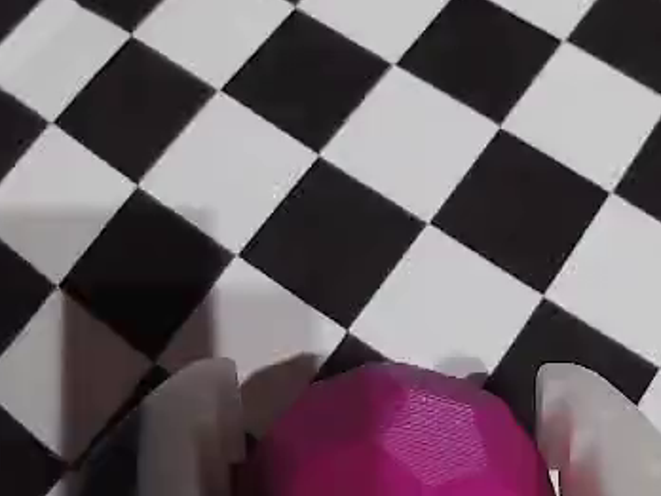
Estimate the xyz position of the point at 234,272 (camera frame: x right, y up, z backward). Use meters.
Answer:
(-0.014, -0.004, -0.153)

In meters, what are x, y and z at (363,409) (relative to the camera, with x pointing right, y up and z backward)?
(0.003, -0.017, -0.106)

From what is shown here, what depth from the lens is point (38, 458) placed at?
143mm

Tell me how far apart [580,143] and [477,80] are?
0.019 metres

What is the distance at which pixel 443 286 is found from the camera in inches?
5.91

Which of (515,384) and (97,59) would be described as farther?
(97,59)

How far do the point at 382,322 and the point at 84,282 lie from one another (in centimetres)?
4.6

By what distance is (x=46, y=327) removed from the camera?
15.1cm

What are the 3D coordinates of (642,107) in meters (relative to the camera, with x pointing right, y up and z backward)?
(0.050, 0.022, -0.160)

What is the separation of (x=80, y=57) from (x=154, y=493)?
0.315 feet

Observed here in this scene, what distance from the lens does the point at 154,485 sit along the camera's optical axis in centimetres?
9.7

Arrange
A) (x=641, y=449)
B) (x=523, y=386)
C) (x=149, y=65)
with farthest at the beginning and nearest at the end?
(x=149, y=65)
(x=523, y=386)
(x=641, y=449)

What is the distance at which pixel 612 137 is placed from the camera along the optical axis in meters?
0.158

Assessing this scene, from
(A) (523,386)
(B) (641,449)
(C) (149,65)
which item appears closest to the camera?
(B) (641,449)

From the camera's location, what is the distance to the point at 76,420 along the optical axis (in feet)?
0.476

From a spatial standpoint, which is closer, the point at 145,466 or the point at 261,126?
the point at 145,466

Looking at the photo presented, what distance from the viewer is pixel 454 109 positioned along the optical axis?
161 millimetres

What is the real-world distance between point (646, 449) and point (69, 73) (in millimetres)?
115

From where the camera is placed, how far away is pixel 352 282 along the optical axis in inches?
5.96

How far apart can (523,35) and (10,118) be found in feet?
0.285

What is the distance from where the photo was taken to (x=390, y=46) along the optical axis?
16.7cm

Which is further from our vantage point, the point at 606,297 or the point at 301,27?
the point at 301,27
